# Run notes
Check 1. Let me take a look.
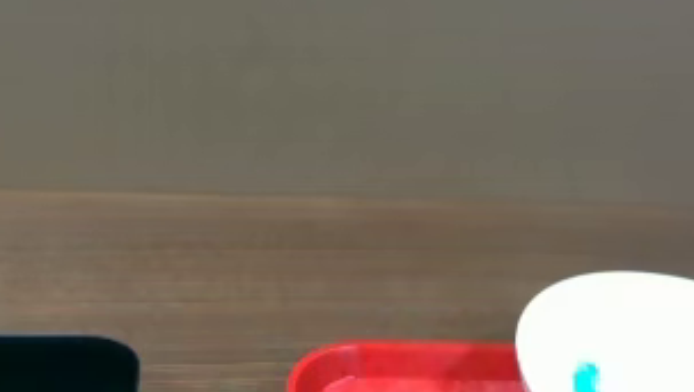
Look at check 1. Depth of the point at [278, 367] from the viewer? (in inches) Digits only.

15.8

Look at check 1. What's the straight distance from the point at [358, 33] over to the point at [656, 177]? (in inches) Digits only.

11.3

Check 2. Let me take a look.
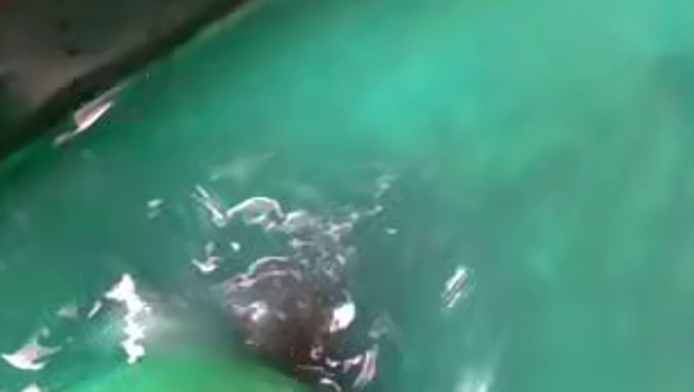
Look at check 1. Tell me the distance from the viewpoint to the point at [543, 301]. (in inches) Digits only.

16.5

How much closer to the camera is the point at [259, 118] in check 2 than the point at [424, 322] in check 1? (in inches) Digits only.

14.6

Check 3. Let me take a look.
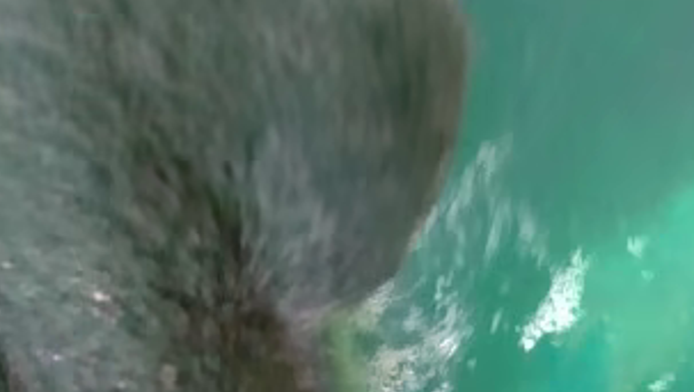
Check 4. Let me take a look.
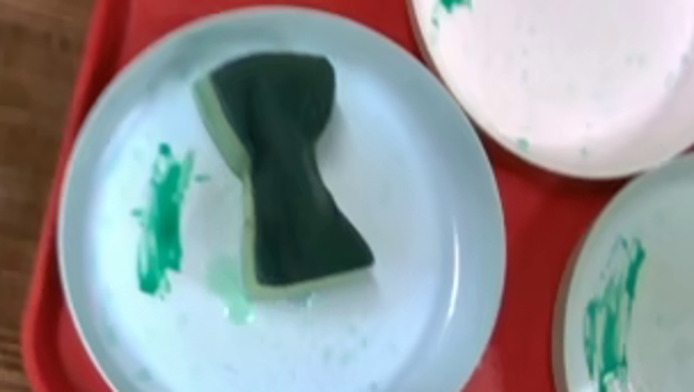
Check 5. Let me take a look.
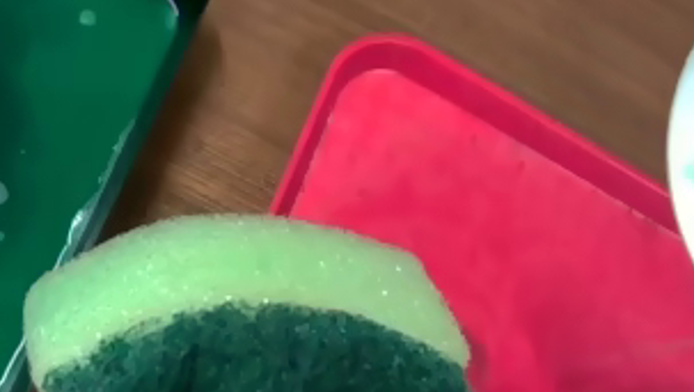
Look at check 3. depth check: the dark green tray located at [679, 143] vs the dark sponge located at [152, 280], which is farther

dark green tray

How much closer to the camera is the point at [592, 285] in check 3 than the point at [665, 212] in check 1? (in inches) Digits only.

22.3

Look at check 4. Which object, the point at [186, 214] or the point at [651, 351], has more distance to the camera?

point at [651, 351]

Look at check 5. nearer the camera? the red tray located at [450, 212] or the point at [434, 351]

point at [434, 351]

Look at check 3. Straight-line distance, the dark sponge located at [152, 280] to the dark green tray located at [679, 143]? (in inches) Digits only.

2.8

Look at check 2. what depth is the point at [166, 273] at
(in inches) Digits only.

3.6

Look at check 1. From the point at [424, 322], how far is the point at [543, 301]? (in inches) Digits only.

3.0

